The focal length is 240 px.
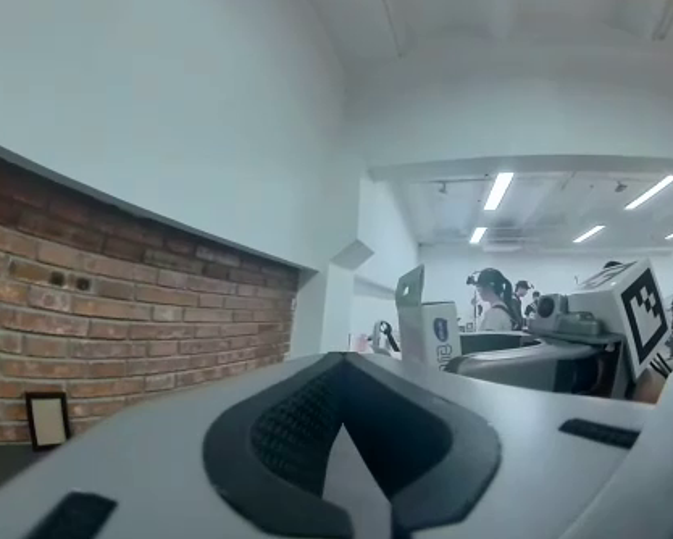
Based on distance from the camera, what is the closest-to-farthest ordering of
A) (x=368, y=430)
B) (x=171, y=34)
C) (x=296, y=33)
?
(x=368, y=430), (x=171, y=34), (x=296, y=33)

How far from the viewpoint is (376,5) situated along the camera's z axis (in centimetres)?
105.6

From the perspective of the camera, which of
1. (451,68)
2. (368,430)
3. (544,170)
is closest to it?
(368,430)

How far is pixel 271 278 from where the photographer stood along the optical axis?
1245 mm

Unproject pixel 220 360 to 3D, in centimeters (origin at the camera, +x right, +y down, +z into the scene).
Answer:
(-47.9, 39.1, 95.2)

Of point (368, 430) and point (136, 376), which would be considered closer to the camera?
point (368, 430)

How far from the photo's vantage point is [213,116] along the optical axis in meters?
0.665

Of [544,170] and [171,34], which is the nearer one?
[171,34]

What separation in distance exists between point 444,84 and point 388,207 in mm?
1743

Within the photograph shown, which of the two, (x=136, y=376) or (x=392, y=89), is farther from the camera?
(x=392, y=89)

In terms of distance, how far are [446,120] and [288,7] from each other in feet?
3.959

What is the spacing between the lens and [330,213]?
4.666ft

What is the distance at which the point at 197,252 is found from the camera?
831 mm

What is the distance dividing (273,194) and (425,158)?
0.965 meters

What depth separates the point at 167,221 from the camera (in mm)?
620

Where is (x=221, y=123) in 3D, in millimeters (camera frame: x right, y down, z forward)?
(-406, -498, 701)

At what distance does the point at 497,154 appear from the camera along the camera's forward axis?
45.87 inches

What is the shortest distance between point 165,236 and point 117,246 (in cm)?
16.6

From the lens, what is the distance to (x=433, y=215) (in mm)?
4388

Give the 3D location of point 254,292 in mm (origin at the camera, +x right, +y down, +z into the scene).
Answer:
(-390, 117, 1132)

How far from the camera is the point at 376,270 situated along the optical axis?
2.623m

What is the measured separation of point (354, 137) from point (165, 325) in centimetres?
156.7

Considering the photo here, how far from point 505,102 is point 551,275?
5.007m
